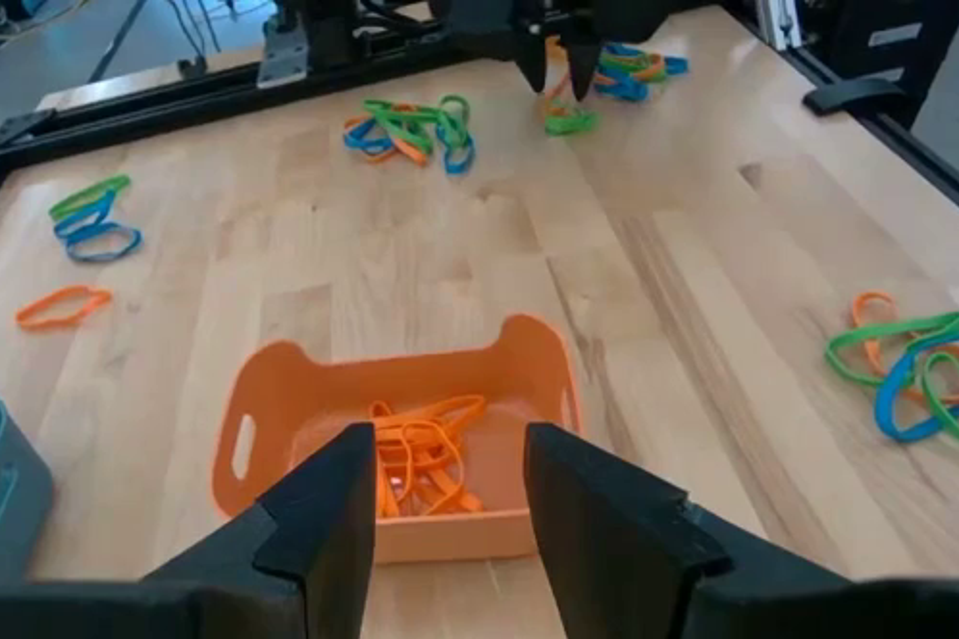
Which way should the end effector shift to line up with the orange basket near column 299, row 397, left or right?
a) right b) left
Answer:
b)
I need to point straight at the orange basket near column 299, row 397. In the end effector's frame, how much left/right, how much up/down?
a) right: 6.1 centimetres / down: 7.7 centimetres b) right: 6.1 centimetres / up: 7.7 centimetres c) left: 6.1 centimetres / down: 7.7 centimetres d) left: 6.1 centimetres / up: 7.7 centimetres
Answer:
c)
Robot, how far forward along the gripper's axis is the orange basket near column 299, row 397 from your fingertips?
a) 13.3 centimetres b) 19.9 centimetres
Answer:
b)
